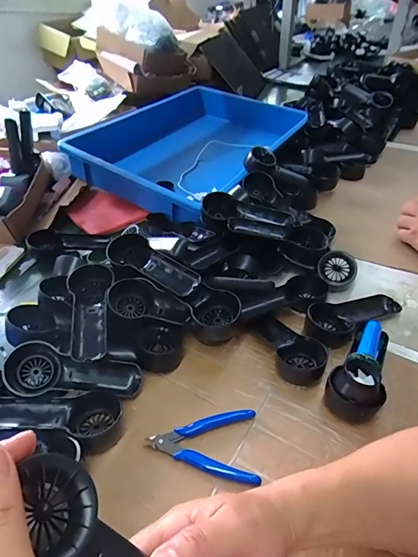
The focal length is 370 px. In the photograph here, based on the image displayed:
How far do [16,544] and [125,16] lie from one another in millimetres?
1293

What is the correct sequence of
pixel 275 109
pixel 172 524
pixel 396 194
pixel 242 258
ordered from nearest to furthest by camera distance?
1. pixel 172 524
2. pixel 242 258
3. pixel 396 194
4. pixel 275 109

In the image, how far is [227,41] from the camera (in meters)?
1.389

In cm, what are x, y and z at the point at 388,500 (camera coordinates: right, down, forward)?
(14.1, 17.5, 28.7)

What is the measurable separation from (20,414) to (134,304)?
0.609 ft

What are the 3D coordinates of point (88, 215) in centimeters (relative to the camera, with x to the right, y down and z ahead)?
(-25.0, -12.9, 76.4)

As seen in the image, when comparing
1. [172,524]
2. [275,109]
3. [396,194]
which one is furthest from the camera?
[275,109]

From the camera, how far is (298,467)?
0.384 meters

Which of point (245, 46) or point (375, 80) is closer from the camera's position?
point (375, 80)

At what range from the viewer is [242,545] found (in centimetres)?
22.3

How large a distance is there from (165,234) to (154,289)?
18.0 centimetres

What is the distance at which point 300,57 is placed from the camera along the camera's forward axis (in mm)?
1827

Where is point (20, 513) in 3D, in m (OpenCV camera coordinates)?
(-0.085, 0.107, 0.162)

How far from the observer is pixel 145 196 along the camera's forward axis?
0.713 meters

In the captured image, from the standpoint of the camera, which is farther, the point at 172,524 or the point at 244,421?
the point at 244,421

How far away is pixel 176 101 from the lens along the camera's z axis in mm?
1172

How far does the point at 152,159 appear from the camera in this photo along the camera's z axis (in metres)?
1.317

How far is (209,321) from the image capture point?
47.2 cm

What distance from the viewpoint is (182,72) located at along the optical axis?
1213 millimetres

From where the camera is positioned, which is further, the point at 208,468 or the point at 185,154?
the point at 185,154

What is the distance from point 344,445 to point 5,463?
1.142ft

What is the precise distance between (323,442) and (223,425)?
110 millimetres

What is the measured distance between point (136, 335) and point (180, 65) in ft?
3.453
